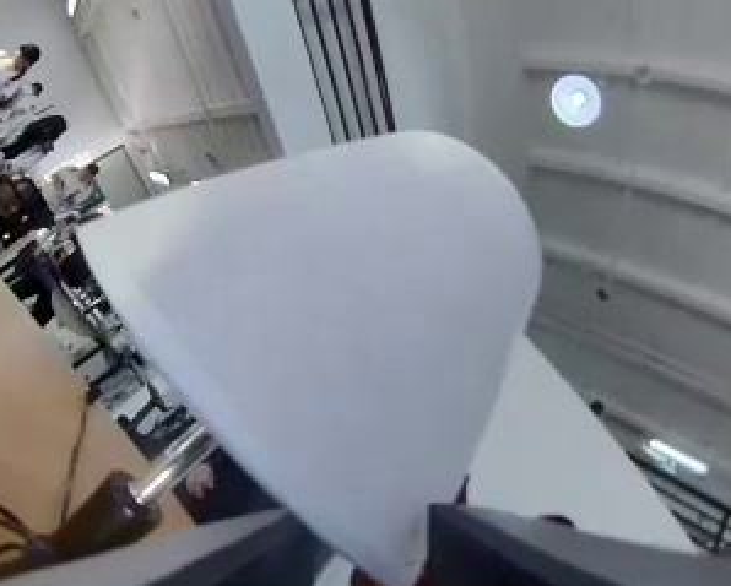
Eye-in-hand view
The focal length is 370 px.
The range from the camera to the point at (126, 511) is 13.1 cm.
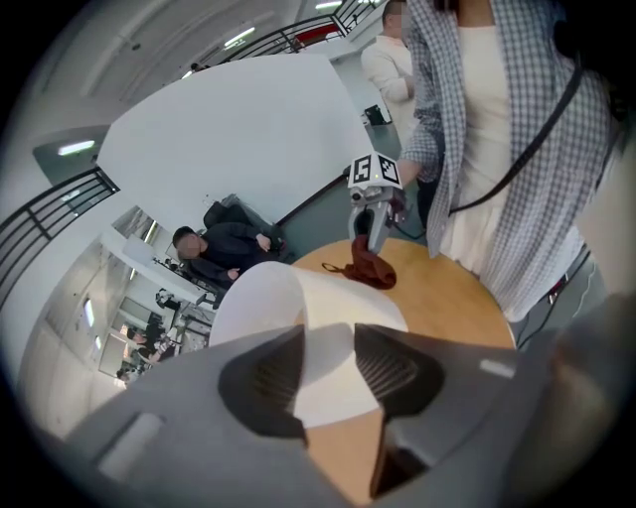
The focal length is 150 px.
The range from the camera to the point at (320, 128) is 190.9 cm.
